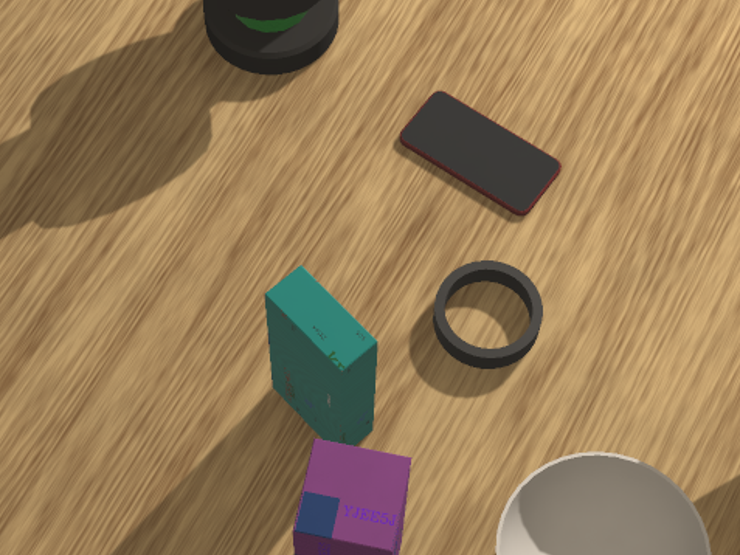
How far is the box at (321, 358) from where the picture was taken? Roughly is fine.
About 125 cm

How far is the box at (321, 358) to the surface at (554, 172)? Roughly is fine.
About 37 cm

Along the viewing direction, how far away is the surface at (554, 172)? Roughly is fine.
About 152 cm

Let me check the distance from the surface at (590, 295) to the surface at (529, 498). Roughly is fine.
About 21 cm

